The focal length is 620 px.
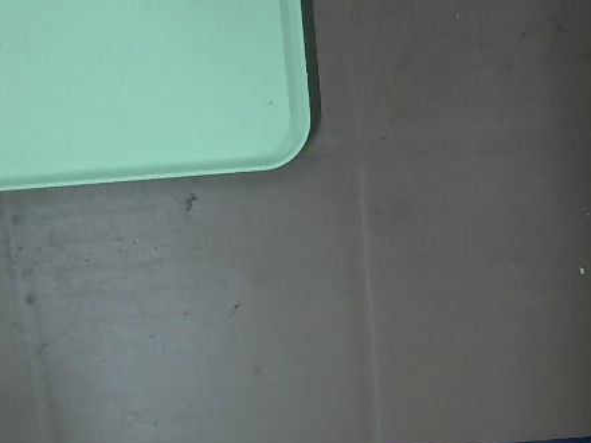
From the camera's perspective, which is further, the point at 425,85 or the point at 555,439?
the point at 555,439

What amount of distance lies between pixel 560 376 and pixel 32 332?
39.0 cm

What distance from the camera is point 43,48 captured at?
0.436 m

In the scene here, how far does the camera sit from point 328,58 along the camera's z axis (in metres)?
0.428

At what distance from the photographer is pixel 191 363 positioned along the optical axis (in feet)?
1.516

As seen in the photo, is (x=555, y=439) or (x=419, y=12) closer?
(x=419, y=12)

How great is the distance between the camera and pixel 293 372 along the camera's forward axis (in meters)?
0.459

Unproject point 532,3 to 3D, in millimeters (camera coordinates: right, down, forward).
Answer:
(159, -147, 415)

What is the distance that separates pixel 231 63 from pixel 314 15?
0.212 ft

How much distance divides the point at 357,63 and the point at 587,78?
158 mm

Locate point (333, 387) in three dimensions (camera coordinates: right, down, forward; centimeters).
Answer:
(2.8, 12.3, 45.8)

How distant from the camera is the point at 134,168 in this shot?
1.455 feet

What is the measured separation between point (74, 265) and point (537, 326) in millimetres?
338

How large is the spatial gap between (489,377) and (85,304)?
0.301 meters

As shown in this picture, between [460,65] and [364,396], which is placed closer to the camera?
[460,65]

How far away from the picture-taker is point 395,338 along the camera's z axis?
1.479 feet

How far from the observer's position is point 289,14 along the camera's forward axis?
1.392 ft

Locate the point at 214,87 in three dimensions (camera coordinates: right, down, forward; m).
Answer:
(-0.055, -0.091, 0.434)

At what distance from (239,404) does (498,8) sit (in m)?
0.336

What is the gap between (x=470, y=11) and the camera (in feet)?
1.371

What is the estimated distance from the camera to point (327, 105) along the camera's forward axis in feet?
1.416
